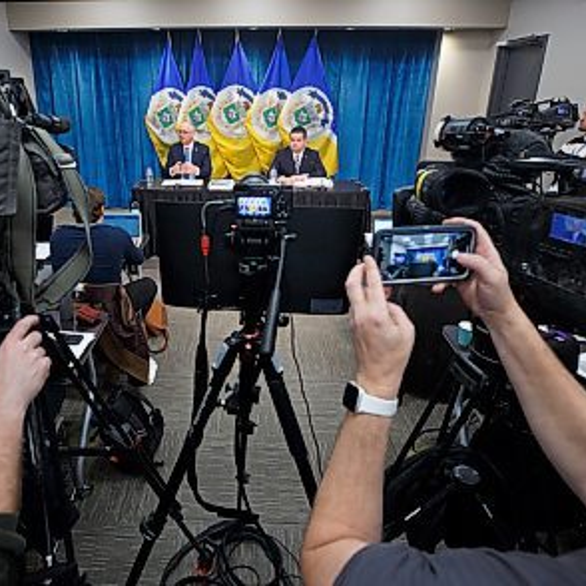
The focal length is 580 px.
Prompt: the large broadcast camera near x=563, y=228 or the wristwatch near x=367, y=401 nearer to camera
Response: It looks like the wristwatch is nearer.

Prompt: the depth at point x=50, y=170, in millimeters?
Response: Depth: 954 mm.

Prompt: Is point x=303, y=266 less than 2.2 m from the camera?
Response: yes

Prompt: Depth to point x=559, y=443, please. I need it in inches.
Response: 31.7 in from the camera.

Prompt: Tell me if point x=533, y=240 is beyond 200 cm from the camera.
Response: no

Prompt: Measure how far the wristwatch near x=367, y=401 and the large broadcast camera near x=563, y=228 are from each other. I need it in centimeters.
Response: Around 69.8 cm, point to point.

